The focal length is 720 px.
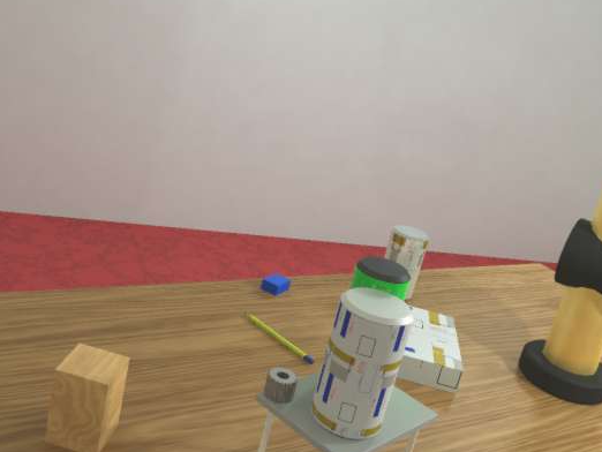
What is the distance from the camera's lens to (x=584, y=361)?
108.7 cm

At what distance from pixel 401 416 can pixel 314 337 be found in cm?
39.1

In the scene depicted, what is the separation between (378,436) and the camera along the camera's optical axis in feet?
2.17

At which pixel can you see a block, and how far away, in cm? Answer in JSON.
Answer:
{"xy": [87, 399], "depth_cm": 70.7}

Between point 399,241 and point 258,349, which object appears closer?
point 258,349

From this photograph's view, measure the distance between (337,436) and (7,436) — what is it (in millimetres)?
339

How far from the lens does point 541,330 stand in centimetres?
131.7

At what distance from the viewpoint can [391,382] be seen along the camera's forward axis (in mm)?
636

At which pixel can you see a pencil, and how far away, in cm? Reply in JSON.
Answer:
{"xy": [280, 339], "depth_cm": 104.1}

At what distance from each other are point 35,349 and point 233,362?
25.3 centimetres

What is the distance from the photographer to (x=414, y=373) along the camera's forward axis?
1.02 m

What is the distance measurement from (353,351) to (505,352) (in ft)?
2.14

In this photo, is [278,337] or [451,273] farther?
[451,273]

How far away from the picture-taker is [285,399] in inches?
26.51

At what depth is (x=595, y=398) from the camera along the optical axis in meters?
1.08

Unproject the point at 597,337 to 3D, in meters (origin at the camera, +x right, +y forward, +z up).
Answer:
(0.435, 1.075, -0.163)

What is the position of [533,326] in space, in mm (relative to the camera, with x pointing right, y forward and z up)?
(420, 1324, -183)

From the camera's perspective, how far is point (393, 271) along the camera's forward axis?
0.68 m

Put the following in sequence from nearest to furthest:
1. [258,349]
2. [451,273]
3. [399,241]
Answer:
[258,349]
[399,241]
[451,273]

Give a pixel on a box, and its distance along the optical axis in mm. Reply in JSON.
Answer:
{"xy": [431, 352], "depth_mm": 1043}
